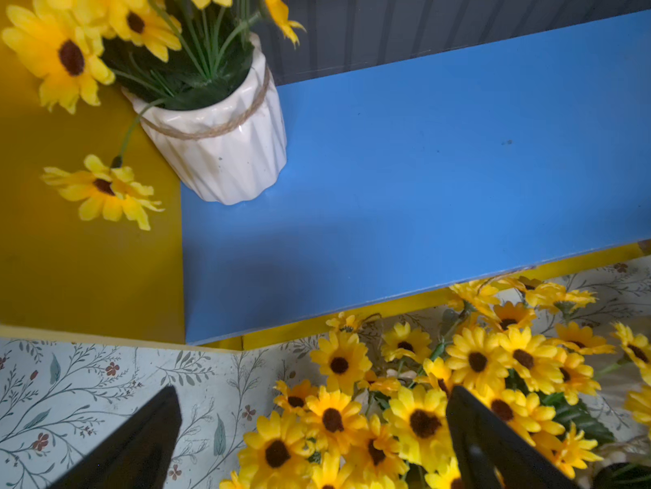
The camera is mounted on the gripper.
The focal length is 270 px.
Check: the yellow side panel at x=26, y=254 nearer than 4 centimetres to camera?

No

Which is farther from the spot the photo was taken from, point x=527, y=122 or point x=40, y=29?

Point x=527, y=122

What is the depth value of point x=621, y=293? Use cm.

33.1 centimetres

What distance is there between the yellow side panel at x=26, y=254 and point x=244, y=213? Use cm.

13.2 centimetres

